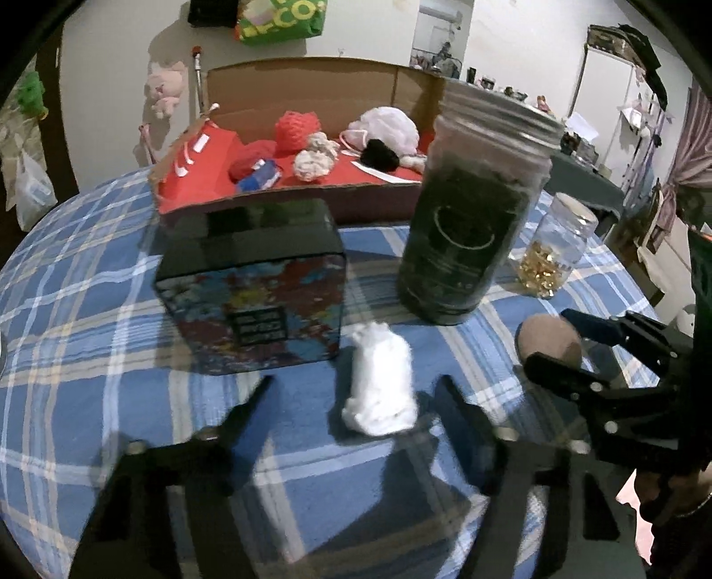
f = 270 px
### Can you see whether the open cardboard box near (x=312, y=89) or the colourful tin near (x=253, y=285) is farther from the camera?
The open cardboard box is the more distant one.

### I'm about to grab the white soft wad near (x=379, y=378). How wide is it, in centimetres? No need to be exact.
Looks like 3 cm.

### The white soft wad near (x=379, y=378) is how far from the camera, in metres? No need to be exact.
Approximately 0.11 m.

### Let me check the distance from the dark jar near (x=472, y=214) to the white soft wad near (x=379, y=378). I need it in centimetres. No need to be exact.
That's roughly 8 cm.

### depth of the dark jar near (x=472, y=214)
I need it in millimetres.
Close to 105 mm.

